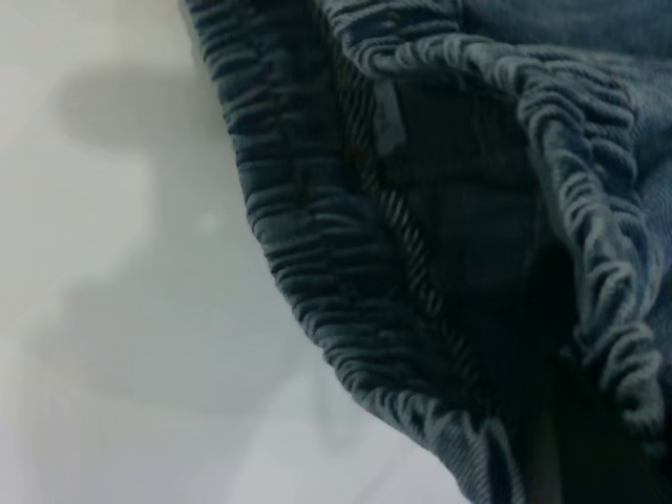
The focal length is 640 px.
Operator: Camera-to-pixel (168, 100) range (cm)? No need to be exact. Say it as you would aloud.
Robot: twenty-five centimetres
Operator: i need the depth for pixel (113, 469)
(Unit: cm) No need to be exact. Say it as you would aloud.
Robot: twenty-eight centimetres
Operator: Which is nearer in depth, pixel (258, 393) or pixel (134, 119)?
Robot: pixel (134, 119)
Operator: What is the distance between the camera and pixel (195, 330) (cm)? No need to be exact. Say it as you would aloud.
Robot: twenty-seven centimetres
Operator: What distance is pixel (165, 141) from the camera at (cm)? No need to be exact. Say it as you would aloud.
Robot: twenty-five centimetres
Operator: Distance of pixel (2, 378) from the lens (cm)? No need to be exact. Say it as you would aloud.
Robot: twenty-six centimetres
